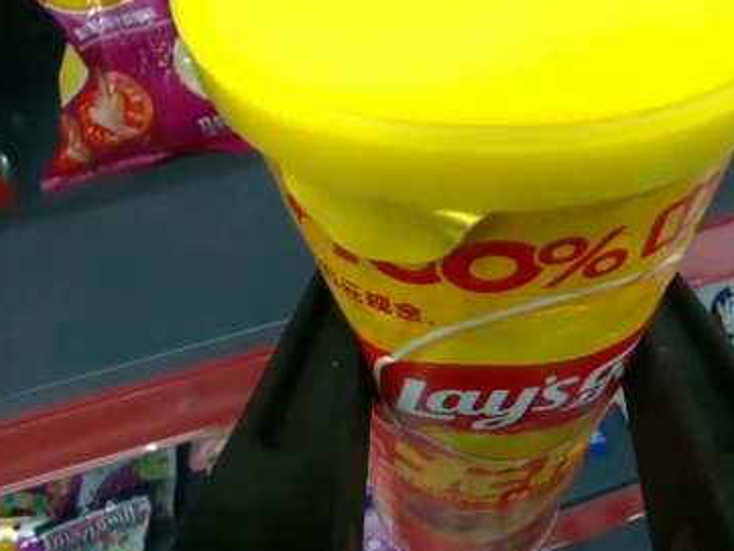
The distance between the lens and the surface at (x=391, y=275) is 70 mm.
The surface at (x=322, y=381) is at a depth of 90 mm.
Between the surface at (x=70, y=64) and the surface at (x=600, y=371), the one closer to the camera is the surface at (x=600, y=371).
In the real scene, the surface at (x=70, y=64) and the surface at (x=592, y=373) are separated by 421 mm, point to point.
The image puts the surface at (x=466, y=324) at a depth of 74 mm.
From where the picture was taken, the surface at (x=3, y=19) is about 492 mm away.
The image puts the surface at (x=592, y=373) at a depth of 86 mm.
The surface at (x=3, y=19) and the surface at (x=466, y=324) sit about 527 mm from each other.
